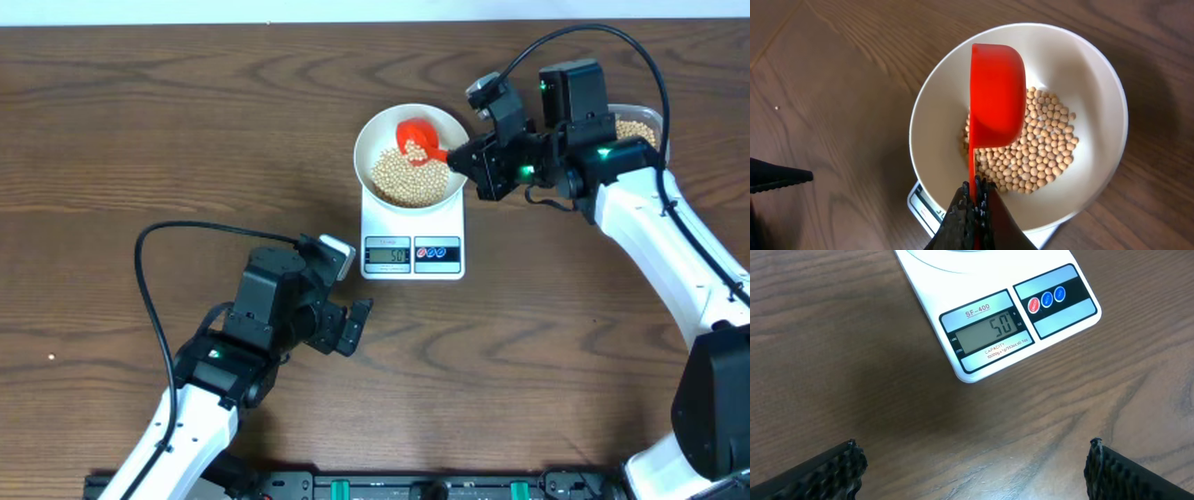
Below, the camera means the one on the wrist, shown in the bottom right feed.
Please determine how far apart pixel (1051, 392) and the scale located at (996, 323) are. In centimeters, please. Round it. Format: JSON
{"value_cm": 8}

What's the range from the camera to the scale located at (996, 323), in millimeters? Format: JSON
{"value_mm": 203}

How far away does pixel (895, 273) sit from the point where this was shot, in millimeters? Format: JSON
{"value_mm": 228}

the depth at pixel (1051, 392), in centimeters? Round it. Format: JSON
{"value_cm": 21}

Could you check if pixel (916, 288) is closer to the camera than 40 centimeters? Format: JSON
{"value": true}

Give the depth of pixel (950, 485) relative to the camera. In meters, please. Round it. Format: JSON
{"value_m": 0.18}

